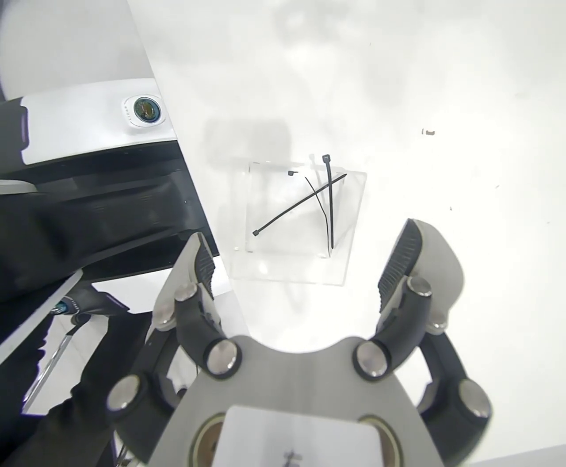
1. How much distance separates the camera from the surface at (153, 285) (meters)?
Around 0.537 m
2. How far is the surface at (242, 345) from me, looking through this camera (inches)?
Around 2.4 in
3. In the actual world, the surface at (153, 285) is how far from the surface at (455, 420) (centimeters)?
Around 66.9 cm
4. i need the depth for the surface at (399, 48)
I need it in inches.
Around 6.0 in
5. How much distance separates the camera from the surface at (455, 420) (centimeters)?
Around 5.2 cm
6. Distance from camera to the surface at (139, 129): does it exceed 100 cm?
No
